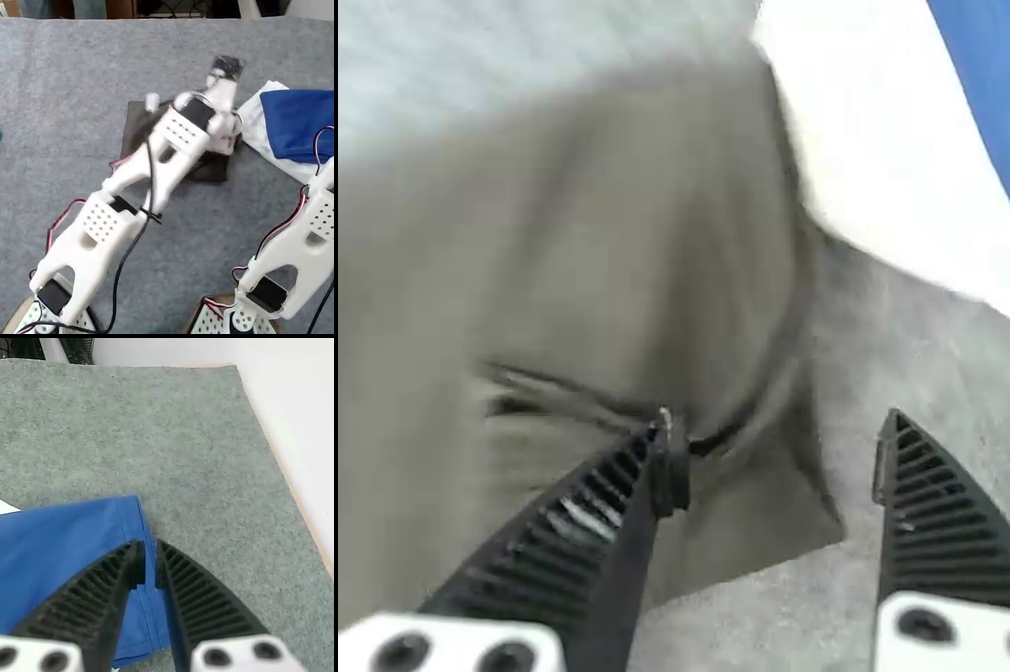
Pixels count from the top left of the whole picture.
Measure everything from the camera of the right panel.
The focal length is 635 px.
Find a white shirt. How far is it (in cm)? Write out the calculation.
Pixel: (886, 156)
Edges: (814, 216), (980, 137)
Size in the image = sqrt((980 - 814)^2 + (216 - 137)^2) = 184 px
Real size: about 4.8 cm
Depth = focal length * real size / size in the image = 635 * 4.8 / 184 = 16.6 cm
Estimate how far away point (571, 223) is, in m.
0.178
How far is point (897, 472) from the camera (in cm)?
11.2
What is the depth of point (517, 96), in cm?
17.4
